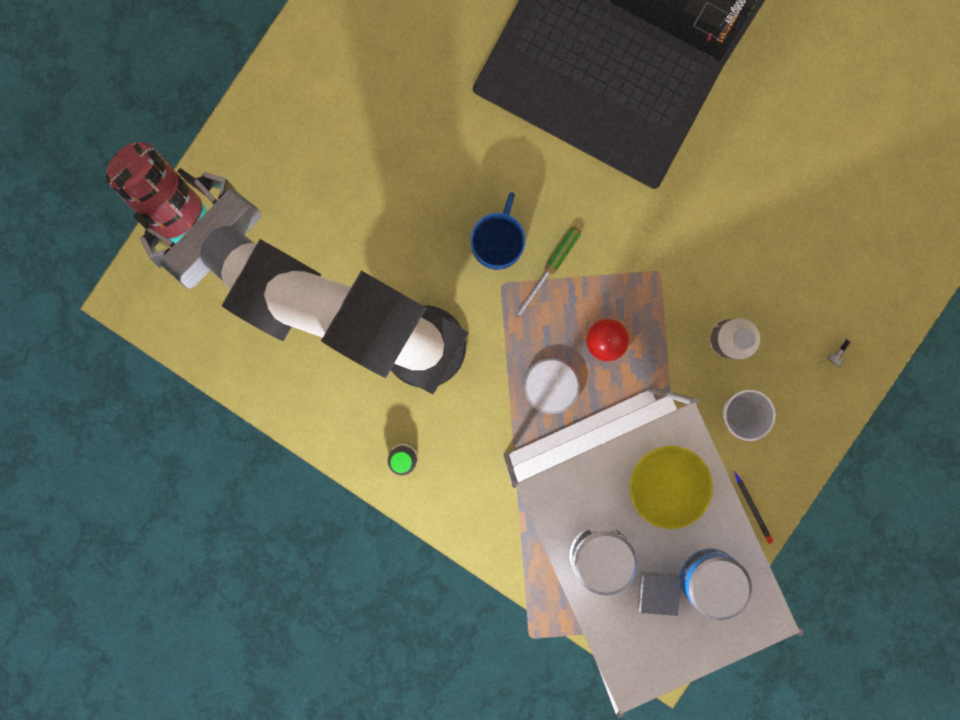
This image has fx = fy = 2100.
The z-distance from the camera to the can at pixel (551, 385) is 3.16 metres.
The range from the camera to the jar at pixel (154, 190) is 2.95 metres.
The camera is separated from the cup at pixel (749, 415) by 3.19 metres.
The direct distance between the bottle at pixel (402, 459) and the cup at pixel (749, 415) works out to 0.54 metres.
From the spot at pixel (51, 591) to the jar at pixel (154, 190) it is 1.33 metres.
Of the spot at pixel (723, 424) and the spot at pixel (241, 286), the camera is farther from the spot at pixel (723, 424).
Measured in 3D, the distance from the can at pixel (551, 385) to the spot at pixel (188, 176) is 0.63 metres.
